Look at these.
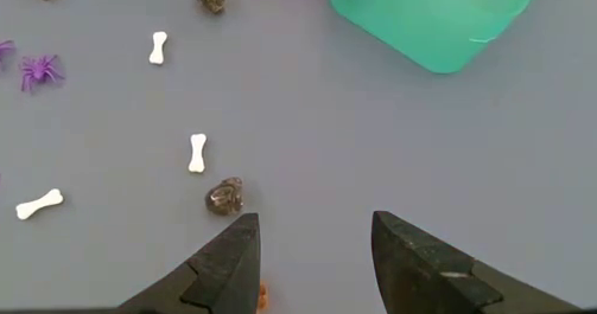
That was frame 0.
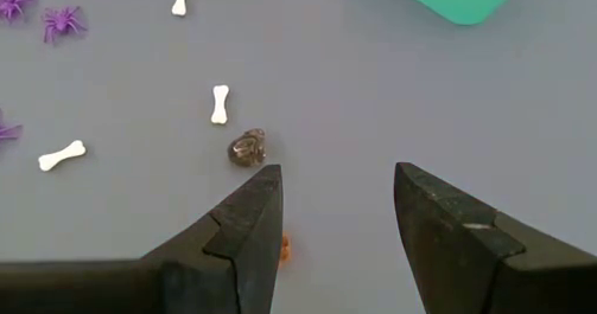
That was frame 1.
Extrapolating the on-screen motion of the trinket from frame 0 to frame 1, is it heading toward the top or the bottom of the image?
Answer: The top.
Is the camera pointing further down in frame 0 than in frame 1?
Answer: No.
